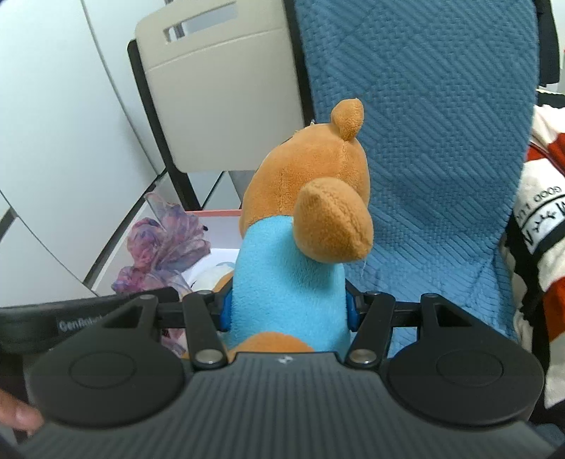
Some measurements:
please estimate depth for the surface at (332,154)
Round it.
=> 14 centimeters
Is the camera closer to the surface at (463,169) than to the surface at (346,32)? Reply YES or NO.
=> NO
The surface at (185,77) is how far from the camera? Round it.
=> 40 centimeters
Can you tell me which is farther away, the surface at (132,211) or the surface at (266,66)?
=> The surface at (132,211)
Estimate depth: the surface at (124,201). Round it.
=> 56 centimeters
